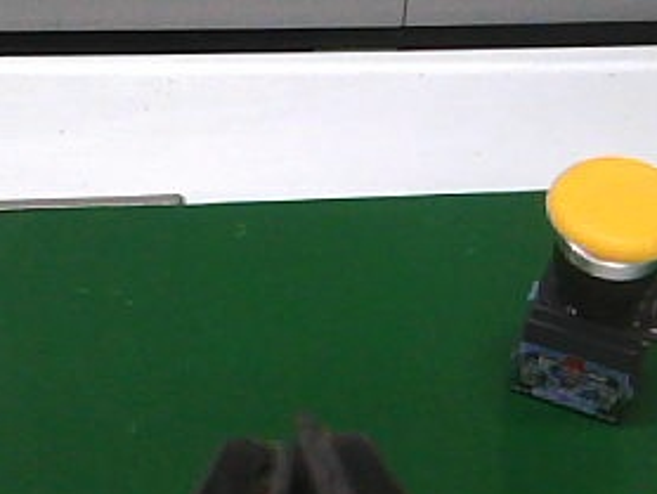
What is the depth value of the white table near (237, 124)? Answer: roughly 55.7 centimetres
Identify the one closer to the camera: the spot at (502, 426) or the spot at (391, 53). Answer: the spot at (502, 426)
Is the spot at (209, 100) farther from the camera than the spot at (521, 275), or is it the other way around? Answer: the spot at (209, 100)
If I drew a straight line from the white table near (237, 124) to the spot at (502, 426), how long would it be? Answer: roughly 25.3 centimetres
I'd like the distance from the camera to the spot at (490, 169). Answer: roughly 53.7 centimetres
Is the spot at (400, 303) or is the spot at (554, 100) the farther one from the camera? Answer: the spot at (554, 100)
